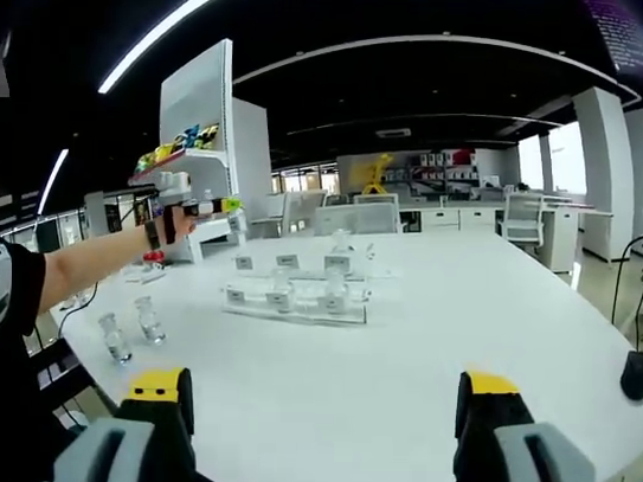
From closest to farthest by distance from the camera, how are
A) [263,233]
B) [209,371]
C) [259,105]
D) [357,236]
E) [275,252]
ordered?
1. [209,371]
2. [275,252]
3. [357,236]
4. [263,233]
5. [259,105]

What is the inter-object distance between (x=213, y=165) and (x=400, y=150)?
5175 mm

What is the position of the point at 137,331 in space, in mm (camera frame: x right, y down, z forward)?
(-429, 202, 437)

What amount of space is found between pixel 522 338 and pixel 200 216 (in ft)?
2.144

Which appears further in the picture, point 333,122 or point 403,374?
point 333,122

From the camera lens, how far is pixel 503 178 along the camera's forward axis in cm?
472.6

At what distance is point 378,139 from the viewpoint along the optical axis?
558.2 cm

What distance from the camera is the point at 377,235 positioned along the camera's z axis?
122.4 centimetres

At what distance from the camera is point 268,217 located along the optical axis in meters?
3.311

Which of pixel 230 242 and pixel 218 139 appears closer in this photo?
pixel 218 139

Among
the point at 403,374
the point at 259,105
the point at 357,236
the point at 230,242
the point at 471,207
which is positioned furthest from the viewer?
the point at 259,105

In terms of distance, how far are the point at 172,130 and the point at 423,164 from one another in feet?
17.441

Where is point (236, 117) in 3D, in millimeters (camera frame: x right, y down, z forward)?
(-1207, -1764, 3100)

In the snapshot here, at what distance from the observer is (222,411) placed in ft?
0.776

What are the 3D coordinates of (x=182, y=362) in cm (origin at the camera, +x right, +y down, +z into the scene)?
(-23.4, 20.1, 33.5)

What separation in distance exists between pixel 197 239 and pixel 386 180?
5.245 metres

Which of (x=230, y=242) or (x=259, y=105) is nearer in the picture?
(x=230, y=242)

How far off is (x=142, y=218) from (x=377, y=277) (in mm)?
1456

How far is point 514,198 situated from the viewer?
1.960 meters

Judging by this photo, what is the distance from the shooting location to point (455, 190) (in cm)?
517.9

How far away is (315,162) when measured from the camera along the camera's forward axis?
18.402 feet

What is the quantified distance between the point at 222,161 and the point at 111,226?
7.130 m

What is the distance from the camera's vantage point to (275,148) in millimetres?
5562
